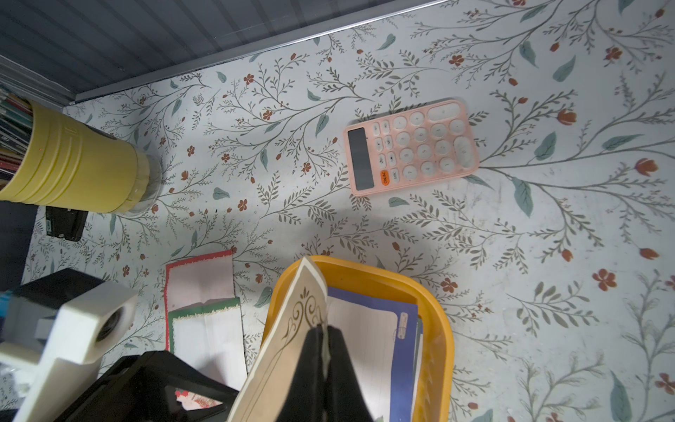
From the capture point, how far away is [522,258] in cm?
23.9

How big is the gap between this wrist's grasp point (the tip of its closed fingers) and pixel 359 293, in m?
0.175

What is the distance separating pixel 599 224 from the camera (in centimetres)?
22.6

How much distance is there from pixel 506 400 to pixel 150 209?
0.525 metres

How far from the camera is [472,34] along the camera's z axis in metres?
0.293

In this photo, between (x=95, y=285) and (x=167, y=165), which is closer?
(x=95, y=285)

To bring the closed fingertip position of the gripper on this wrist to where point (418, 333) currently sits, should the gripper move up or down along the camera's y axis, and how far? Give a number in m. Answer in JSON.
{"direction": "down", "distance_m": 0.069}

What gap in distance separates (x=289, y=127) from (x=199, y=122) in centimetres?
17.3

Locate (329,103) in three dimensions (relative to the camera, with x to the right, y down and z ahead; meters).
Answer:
(0.003, -0.137, 0.335)

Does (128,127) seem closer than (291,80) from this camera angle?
No

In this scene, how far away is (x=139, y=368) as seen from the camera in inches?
6.82

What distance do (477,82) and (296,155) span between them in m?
0.239

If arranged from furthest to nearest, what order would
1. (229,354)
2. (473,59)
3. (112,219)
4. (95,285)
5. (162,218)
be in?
(112,219)
(162,218)
(229,354)
(473,59)
(95,285)

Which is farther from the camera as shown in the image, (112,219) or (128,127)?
(128,127)

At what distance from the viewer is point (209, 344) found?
1.042 feet

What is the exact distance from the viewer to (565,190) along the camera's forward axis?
0.238 meters

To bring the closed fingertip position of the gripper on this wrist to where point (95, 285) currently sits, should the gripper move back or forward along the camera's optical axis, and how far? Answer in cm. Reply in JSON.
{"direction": "forward", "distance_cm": 4.0}

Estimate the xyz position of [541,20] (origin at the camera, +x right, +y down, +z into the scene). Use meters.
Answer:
(0.247, -0.202, 0.273)

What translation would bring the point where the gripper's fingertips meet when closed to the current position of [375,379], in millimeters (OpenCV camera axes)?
(48, 114, 148)

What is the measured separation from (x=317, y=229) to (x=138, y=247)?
0.314 metres

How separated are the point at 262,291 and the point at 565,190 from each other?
1.169ft

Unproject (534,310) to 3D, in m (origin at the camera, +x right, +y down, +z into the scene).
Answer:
(0.201, 0.093, 0.229)

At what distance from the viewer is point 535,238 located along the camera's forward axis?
0.239 meters

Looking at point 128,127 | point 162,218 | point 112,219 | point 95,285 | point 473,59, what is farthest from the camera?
point 128,127

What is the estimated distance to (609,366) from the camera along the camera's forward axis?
207mm

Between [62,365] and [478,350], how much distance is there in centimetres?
31.9

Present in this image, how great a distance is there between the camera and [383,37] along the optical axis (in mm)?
329
